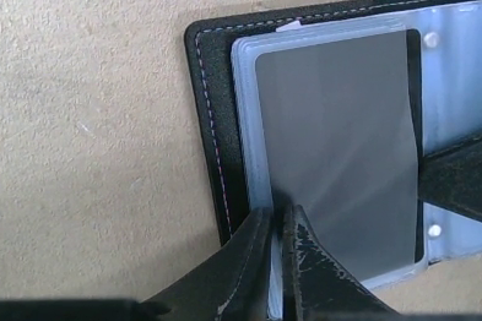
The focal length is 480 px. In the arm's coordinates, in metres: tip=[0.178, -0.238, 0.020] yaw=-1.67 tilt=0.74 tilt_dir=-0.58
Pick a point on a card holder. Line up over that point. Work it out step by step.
Card holder: at (205, 120)
Going straight down, the gripper lands at: (268, 207)
Gap right in the picture ~ -0.020 m
Gap up in the picture ~ 0.030 m
Picture right, in the arm's axes = (cos(yaw), sin(yaw)) = (cos(-1.67), sin(-1.67)) = (-0.099, -0.995)
Picture up, in the arm's axes = (-sin(yaw), cos(yaw)) = (0.995, -0.099)
Move = gap right * picture right + gap up * picture up = -0.020 * (-0.099, -0.995) + 0.030 * (0.995, -0.099) = (0.032, 0.017) m
New position = tip + move = (0.178, -0.238) + (0.032, 0.017) = (0.210, -0.221) m
Distance to move = sqrt(0.032**2 + 0.017**2) = 0.036 m
Lined up before moving (within 0.02 m)? 0.036 >= 0.02, so no
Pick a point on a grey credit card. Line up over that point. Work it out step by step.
Grey credit card: at (335, 156)
Going straight down, the gripper lands at: (268, 207)
Gap right in the picture ~ 0.019 m
Gap up in the picture ~ 0.017 m
Picture right, in the arm's axes = (cos(yaw), sin(yaw)) = (cos(-1.67), sin(-1.67)) = (-0.099, -0.995)
Picture up, in the arm's axes = (-sin(yaw), cos(yaw)) = (0.995, -0.099)
Move = gap right * picture right + gap up * picture up = 0.019 * (-0.099, -0.995) + 0.017 * (0.995, -0.099) = (0.015, -0.021) m
New position = tip + move = (0.178, -0.238) + (0.015, -0.021) = (0.193, -0.259) m
Distance to move = sqrt(0.015**2 + (-0.021)**2) = 0.026 m
Lined up before moving (within 0.02 m)? 0.026 >= 0.02, so no
